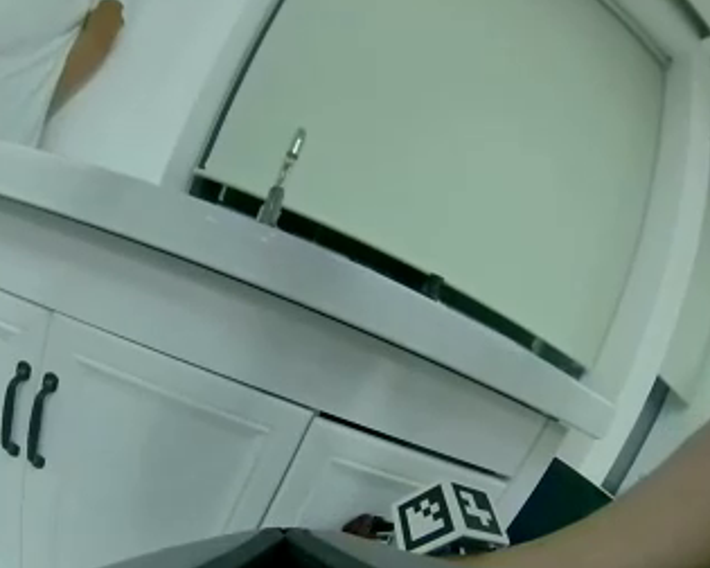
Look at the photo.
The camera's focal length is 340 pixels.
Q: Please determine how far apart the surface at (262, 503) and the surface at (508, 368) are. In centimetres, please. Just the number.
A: 29.9
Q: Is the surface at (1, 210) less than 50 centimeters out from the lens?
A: yes
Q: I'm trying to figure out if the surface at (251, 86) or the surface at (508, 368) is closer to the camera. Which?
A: surface at (508, 368)
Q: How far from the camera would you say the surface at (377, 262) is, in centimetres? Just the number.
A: 107.6
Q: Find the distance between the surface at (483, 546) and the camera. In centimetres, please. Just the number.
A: 24.8
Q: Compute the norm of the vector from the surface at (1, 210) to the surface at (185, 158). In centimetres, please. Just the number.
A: 61.2
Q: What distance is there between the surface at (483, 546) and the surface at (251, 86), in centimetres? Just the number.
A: 109.9
